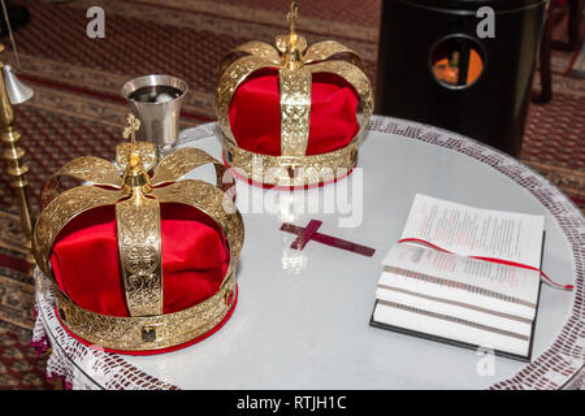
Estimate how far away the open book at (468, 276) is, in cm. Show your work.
Opposite edges: (383, 260), (540, 289)
Real span ≈ 21.1 cm
Apparent span = √((540 − 383)² + (289 − 260)²) = 160 px
Focal length ≈ 660 px
Depth = focal length × real span / apparent span = 660 × 21.1 / 160 = 87.0 cm
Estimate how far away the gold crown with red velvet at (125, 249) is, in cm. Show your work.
Opposite edges: (131, 114), (131, 354)
Real span ≈ 31.2 cm
Apparent span = 354 − 114 = 240 px
Depth = focal length × real span / apparent span = 660 × 31.2 / 240 = 85.8 cm
